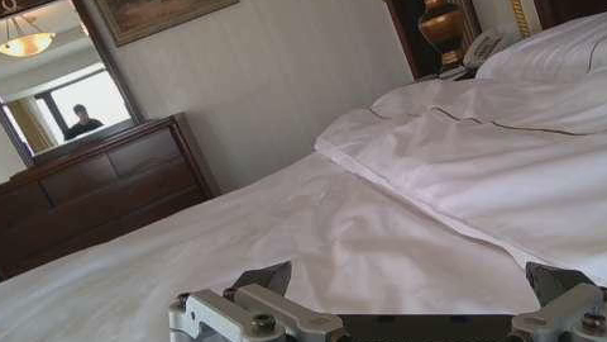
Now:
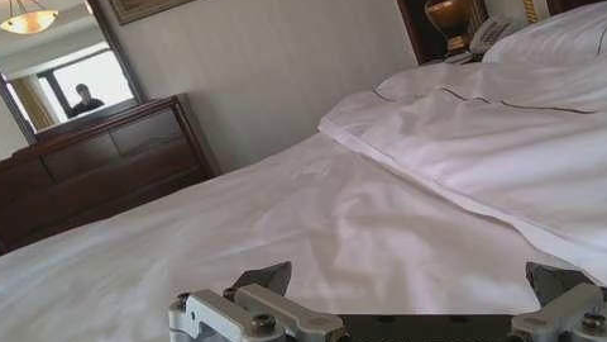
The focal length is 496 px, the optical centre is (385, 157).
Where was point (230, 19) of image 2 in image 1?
[226, 38]
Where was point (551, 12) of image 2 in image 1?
[543, 25]
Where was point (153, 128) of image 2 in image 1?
[151, 148]
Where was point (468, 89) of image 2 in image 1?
[460, 108]
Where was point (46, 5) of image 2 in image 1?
[43, 28]
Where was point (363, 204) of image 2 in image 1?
[359, 227]
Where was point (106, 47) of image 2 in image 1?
[103, 67]
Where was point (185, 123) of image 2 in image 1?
[182, 143]
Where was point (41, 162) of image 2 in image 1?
[39, 185]
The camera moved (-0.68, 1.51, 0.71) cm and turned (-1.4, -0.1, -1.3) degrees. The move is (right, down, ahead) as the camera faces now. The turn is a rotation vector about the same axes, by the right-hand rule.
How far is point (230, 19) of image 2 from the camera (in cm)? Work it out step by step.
Same point in image 1: (226, 38)
Lens distortion: small
Corrected for the turn = (226, 38) rotated by (1.4, 0.1, 1.3) degrees = (229, 22)
Shift in y = 22 - 19 = 3 px, too small to triangulate
Depth by eye ≈ 314.8 cm
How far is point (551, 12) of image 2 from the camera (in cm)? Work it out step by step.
Same point in image 1: (543, 25)
Lens distortion: small
Corrected for the turn = (543, 25) rotated by (1.4, 0.1, 1.3) degrees = (548, 16)
Shift in y = 16 - 12 = 4 px, too small to triangulate
Depth by eye ≈ 181.5 cm
